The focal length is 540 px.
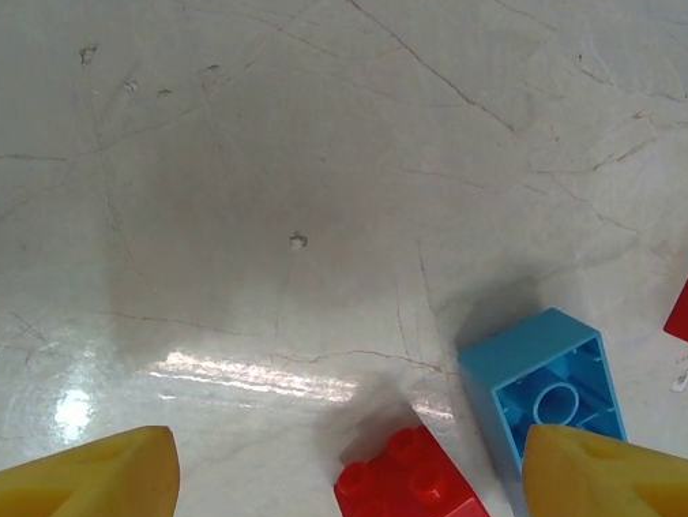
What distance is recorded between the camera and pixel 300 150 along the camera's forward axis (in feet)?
0.41

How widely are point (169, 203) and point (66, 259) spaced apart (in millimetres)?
26

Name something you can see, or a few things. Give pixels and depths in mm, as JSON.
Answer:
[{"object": "blue lego", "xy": [546, 392], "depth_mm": 133}, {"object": "red lego", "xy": [428, 509], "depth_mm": 125}]

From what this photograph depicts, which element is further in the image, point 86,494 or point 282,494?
point 282,494

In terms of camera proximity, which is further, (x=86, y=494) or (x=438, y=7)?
(x=438, y=7)

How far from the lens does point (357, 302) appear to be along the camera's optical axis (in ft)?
0.46

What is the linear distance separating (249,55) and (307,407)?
8.9cm

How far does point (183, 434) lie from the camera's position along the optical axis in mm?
136

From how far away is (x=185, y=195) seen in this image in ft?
0.40

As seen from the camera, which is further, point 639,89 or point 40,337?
point 639,89

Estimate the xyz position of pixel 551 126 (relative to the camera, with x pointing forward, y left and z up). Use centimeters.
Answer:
(14.1, -5.5, 3.5)

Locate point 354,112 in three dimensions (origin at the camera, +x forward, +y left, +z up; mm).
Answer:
(127, -3, 35)

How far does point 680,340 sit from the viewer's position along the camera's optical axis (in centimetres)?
17.0

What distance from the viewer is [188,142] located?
0.393ft

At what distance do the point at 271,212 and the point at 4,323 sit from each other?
65 millimetres

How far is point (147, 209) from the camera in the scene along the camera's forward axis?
0.12 metres

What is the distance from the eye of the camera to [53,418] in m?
0.13

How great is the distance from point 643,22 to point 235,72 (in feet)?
0.36
